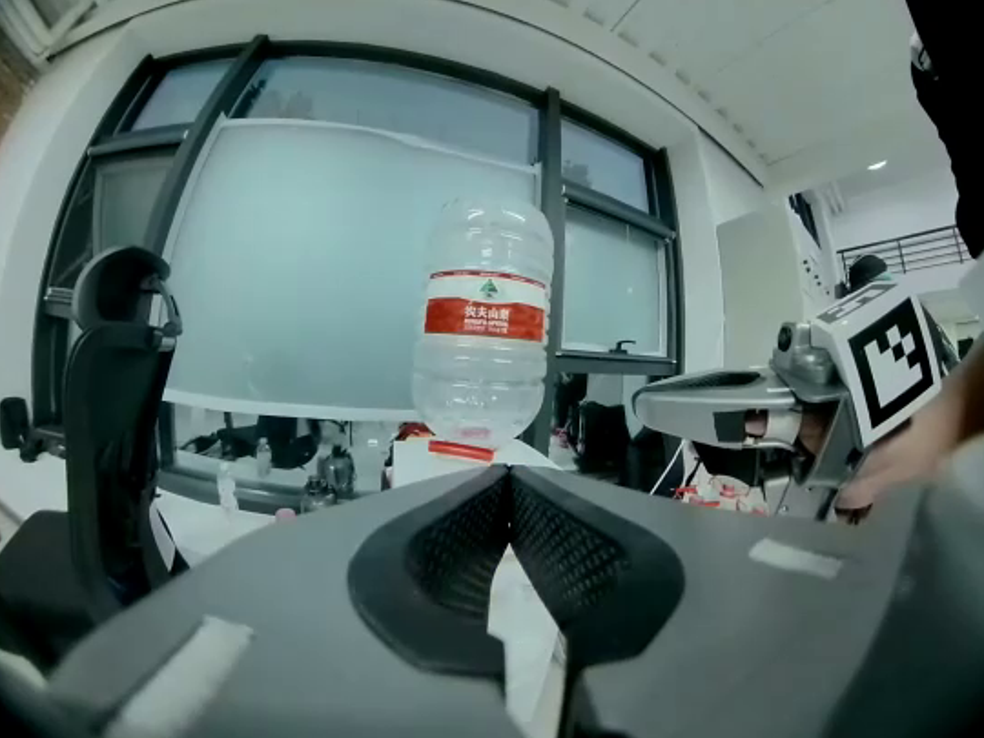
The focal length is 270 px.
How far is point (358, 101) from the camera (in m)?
0.938
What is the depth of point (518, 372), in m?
0.411
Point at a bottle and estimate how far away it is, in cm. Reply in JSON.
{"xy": [478, 363], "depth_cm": 39.2}
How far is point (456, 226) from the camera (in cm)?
41.2
